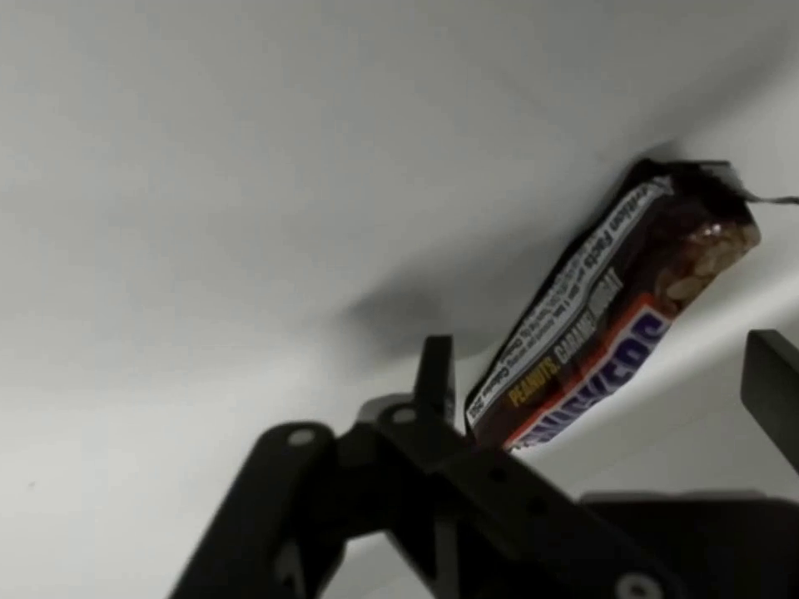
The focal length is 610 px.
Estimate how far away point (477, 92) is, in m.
0.109
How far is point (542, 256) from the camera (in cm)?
15.6
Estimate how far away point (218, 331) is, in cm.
13.3
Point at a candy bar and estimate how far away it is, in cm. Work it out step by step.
Location: (589, 333)
Endpoints: (565, 250), (659, 341)
Span in the image = √((659 − 565)² + (341 − 250)²) = 131 px
Real span ≈ 3.3 cm
Depth = focal length × real span ÷ span in the image = 610 × 3.3 ÷ 131 = 15.4 cm
